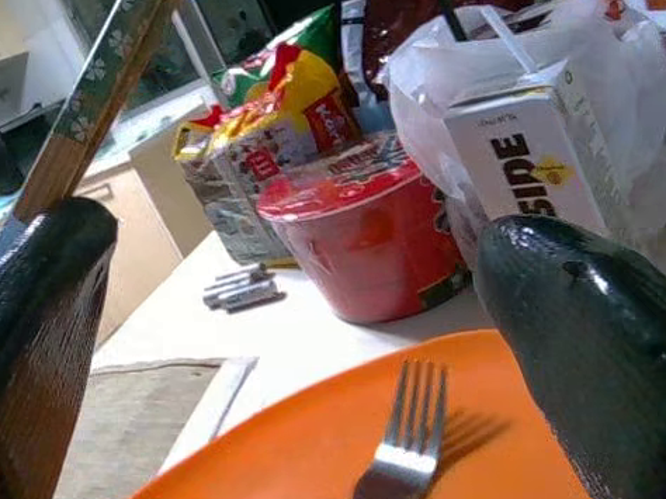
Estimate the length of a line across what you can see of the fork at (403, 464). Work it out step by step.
Physical size ≈ 2.4 cm
Endpoints: (375, 451), (433, 478)
Size in the image = √((433 - 375)² + (478 - 451)²) = 64 px
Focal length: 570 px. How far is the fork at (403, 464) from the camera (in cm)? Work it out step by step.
Distance from the camera = focal length · physical size / size in the image = 570 · 2.4 / 64 = 21.4 cm
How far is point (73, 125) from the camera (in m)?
0.101
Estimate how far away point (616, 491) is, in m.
0.070
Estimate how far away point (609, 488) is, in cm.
7.2
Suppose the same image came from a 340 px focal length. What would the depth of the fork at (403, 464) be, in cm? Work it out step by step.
Distance from the camera = focal length · physical size / size in the image = 340 · 2.4 / 64 = 12.8 cm
